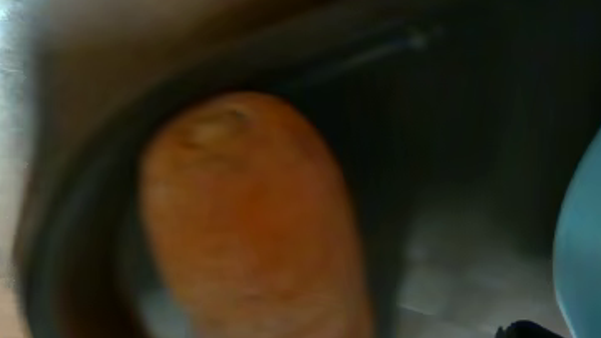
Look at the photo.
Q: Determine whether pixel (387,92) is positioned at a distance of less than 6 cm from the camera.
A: No.
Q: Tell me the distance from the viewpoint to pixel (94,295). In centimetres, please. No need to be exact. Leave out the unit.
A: 10
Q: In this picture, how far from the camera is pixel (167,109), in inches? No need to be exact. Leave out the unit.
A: 3
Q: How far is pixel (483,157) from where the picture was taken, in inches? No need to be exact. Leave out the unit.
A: 4
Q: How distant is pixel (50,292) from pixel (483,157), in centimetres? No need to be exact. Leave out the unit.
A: 9
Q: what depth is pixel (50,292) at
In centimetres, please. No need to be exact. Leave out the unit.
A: 10
